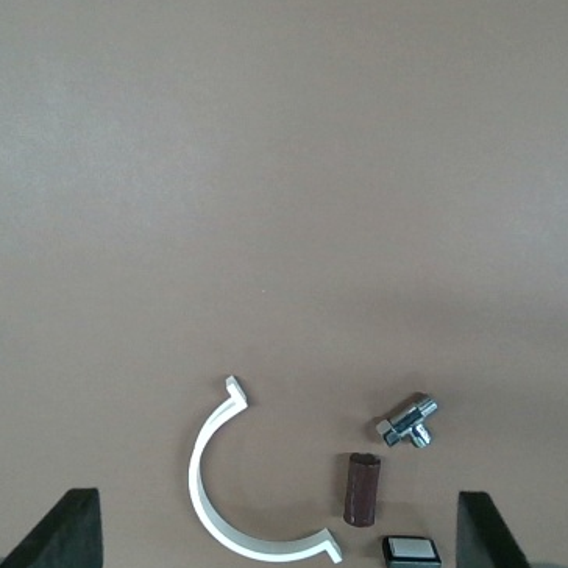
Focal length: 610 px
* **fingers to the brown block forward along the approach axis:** 37.7 centimeters.
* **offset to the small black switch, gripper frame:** Right 9.7 centimeters, down 21.3 centimeters, forward 37.8 centimeters.
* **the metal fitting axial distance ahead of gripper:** 38.3 centimeters.
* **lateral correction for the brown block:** Right 5.0 centimeters.
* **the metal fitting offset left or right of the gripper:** Right 9.1 centimeters.
